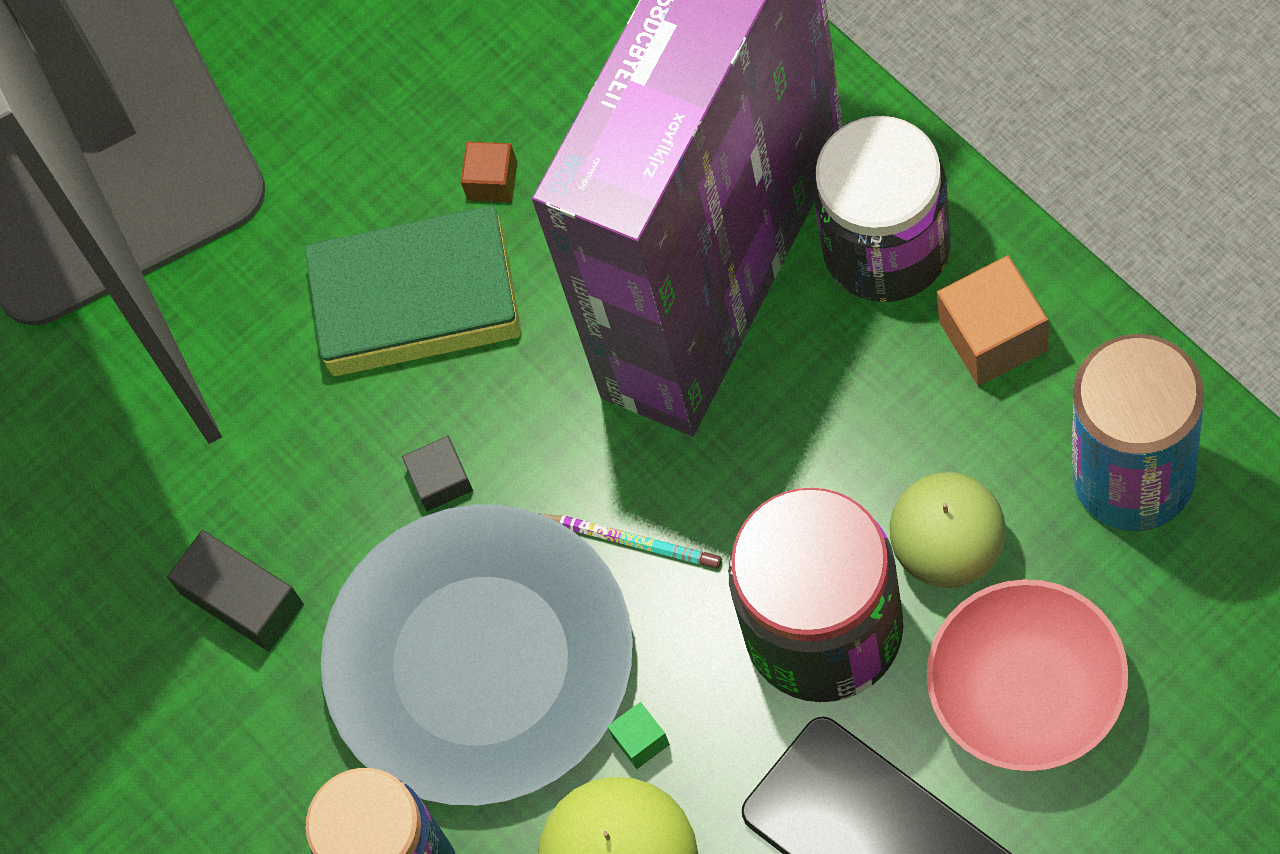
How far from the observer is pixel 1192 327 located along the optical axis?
8.231ft

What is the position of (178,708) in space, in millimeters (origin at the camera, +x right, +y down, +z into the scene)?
(-253, 154, 1758)

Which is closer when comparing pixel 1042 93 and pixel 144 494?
pixel 144 494

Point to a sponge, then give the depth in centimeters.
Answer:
[412,291], 180.4 centimeters

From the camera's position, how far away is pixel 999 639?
1.710m

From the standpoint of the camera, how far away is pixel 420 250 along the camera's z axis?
1813 mm

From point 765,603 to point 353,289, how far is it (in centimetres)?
33.7

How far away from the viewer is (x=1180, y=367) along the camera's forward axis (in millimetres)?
1631

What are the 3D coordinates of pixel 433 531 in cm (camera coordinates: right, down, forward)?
(-11.3, 5.7, 176.2)

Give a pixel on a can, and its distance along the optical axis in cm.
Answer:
(1136, 431), 162.1 cm

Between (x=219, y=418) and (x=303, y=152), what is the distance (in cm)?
17.1

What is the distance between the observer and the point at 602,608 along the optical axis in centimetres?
173.5

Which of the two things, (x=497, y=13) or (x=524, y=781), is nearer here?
(x=524, y=781)

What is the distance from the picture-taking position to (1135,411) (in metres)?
1.625

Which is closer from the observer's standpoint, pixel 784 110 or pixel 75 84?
pixel 784 110

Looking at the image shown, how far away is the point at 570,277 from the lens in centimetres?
163.9

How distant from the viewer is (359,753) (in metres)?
1.717

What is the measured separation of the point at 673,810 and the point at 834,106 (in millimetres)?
411

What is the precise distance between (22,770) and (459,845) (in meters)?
0.249
